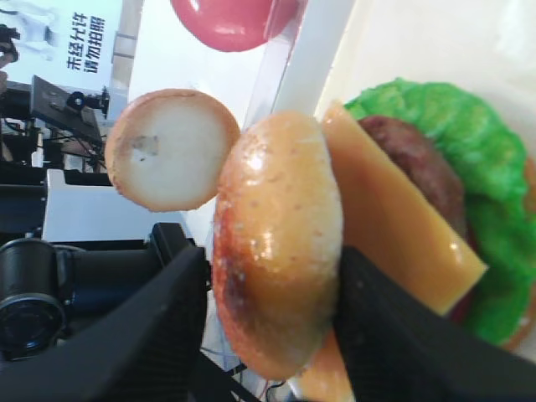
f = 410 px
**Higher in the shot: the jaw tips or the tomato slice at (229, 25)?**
The tomato slice at (229, 25).

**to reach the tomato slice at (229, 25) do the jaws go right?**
No.

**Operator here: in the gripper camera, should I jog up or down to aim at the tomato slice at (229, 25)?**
Up.

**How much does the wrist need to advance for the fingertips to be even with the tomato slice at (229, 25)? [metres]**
0.157 metres.

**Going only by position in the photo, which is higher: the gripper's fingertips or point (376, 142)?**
Point (376, 142).

